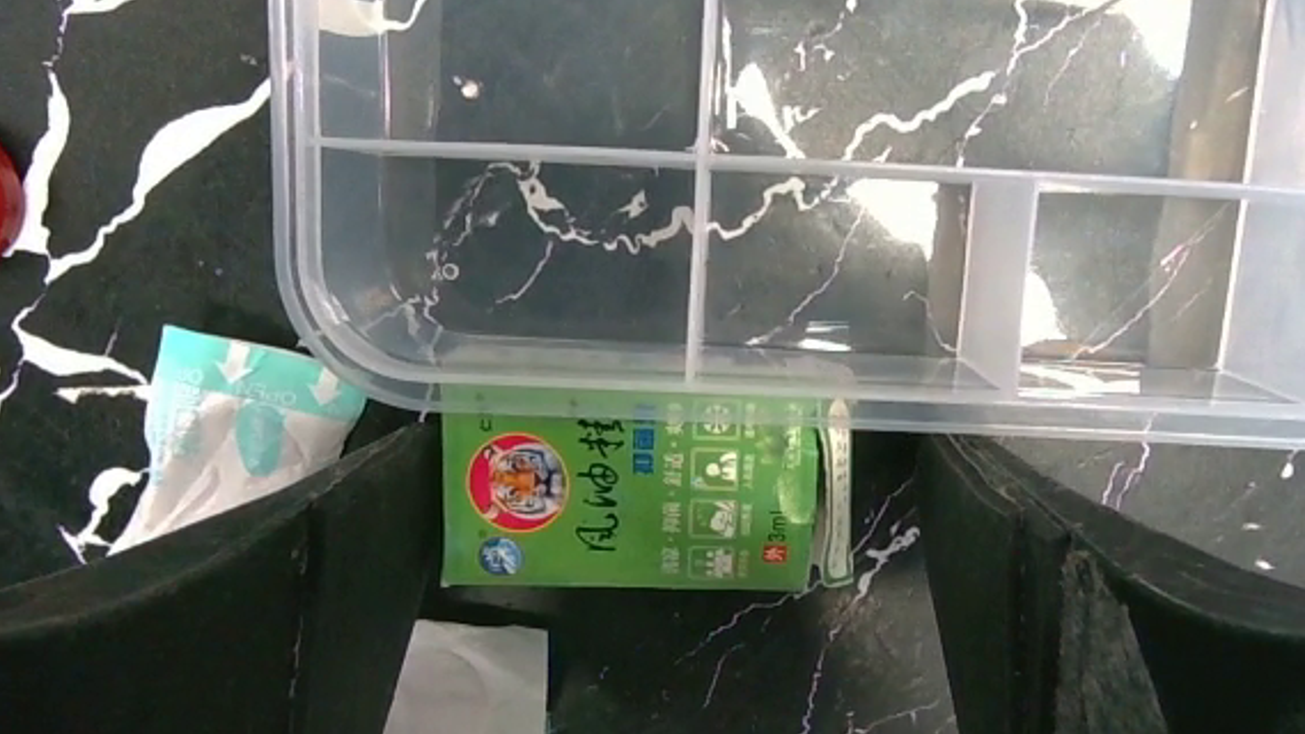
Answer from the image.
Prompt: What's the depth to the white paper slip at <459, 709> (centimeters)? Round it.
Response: 14 centimeters

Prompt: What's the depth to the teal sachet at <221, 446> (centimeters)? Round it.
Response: 14 centimeters

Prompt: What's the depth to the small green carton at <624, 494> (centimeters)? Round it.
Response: 13 centimeters

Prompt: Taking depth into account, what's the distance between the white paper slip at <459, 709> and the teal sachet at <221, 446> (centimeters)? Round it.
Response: 6 centimeters

